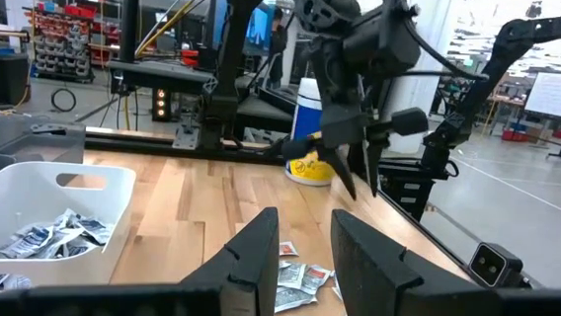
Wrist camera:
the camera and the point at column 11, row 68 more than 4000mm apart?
No.
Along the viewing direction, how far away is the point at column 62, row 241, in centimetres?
Its depth is about 30.0cm.
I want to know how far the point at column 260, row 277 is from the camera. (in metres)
Approximately 0.064m.
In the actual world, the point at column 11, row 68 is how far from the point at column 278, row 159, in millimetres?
Best guess: 3268mm.
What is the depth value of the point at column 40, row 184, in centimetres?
Estimated at 37.2cm.
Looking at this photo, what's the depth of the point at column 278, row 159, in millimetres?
Looks like 718mm.
